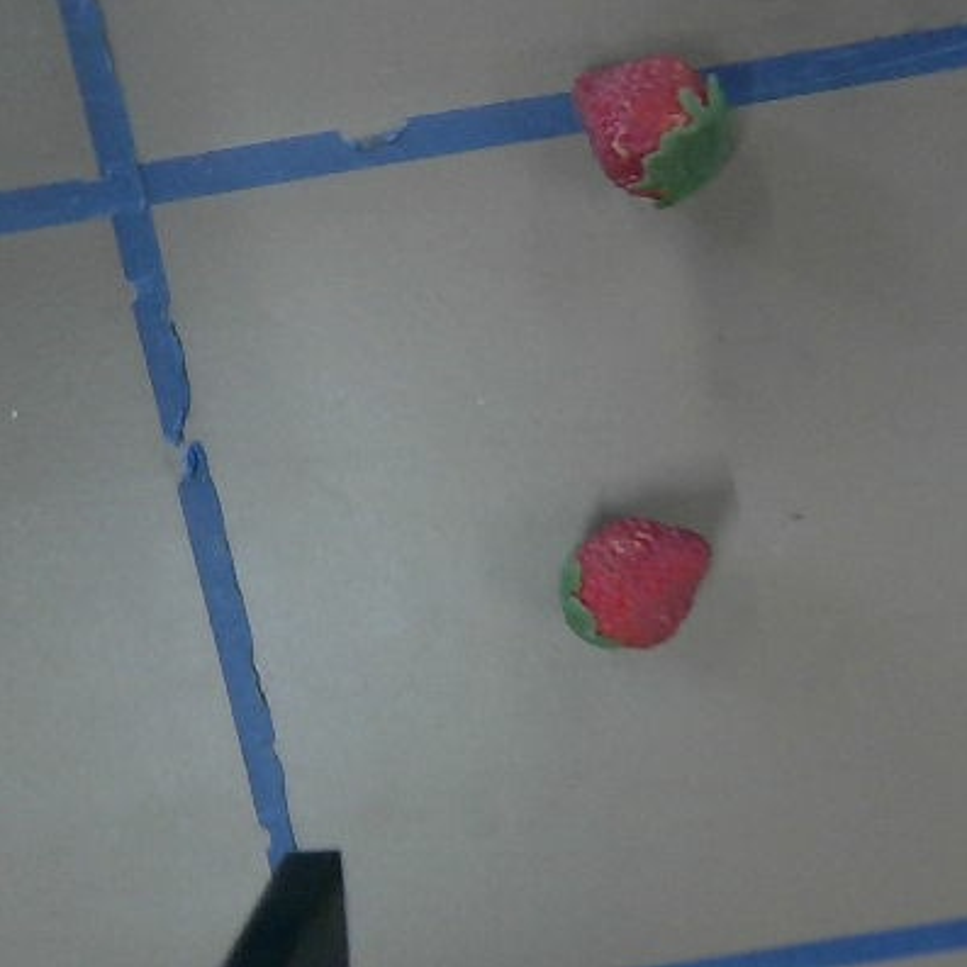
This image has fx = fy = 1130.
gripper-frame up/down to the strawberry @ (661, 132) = up 12.1 cm
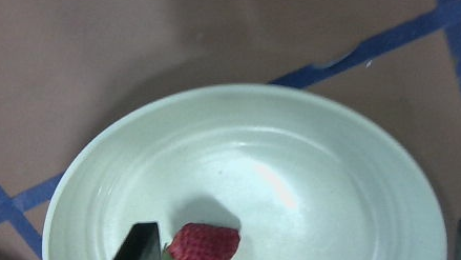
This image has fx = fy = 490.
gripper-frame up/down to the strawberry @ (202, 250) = down 4.3 cm
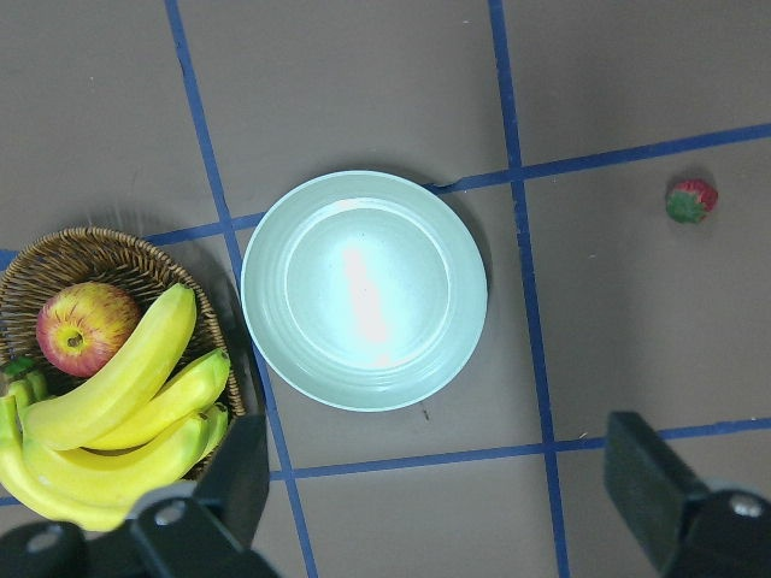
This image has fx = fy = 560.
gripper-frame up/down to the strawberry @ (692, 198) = up 5.1 cm
